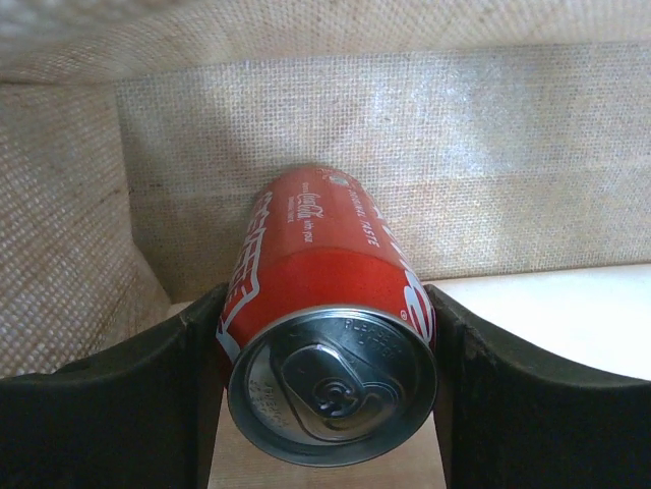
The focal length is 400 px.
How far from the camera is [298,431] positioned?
110mm

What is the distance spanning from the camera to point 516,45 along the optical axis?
170mm

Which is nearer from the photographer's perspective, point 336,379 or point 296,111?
point 336,379

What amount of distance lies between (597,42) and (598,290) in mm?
120

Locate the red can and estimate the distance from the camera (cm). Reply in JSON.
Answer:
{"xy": [319, 255], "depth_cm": 11.0}

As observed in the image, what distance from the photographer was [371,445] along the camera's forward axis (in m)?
0.113

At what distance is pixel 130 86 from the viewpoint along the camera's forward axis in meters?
0.163

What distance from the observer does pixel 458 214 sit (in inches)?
8.04

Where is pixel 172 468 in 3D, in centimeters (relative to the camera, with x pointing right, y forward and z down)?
(-3.7, 9.1, 5.0)

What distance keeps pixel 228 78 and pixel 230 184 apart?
4.6 cm

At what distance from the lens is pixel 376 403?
0.351 feet

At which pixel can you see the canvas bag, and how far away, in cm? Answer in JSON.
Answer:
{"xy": [304, 111], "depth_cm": 17.5}

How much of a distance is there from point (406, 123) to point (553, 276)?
0.119 metres

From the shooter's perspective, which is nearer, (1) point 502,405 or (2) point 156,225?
(1) point 502,405

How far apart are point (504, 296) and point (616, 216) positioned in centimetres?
7.8

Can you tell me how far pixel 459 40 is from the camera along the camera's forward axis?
15.6cm

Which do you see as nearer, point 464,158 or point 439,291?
point 439,291

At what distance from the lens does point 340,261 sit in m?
0.109

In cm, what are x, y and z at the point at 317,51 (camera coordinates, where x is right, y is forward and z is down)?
(-0.6, 15.9, -7.9)
